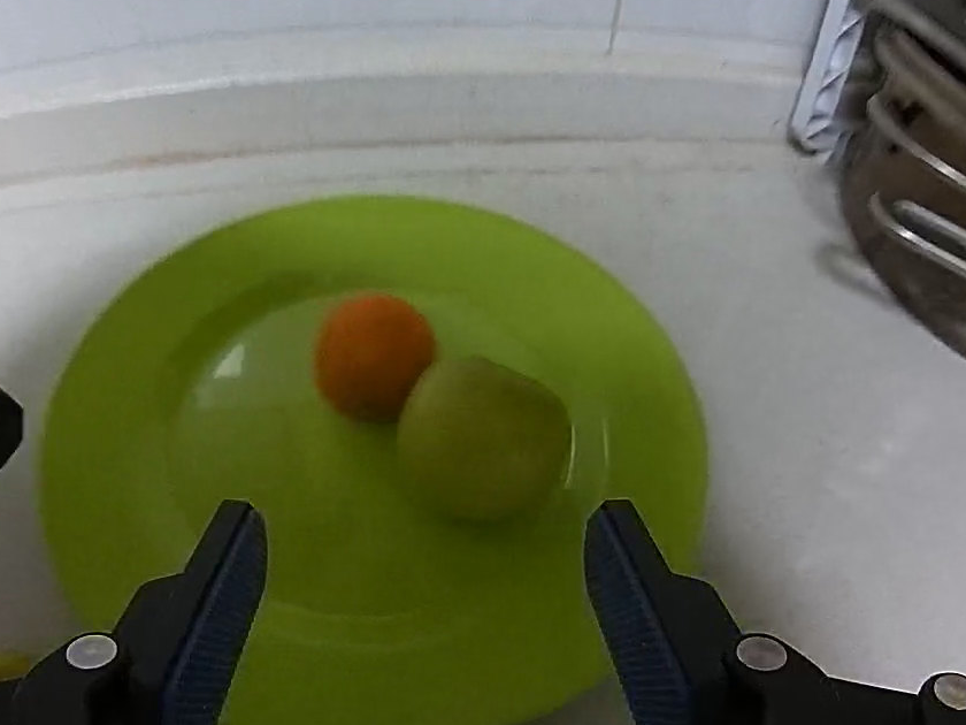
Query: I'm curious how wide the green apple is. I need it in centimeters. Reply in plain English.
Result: The real width of the green apple is roughly 4.9 cm.
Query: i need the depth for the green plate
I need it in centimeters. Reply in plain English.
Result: The z-distance from the camera to the green plate is 18.6 cm.
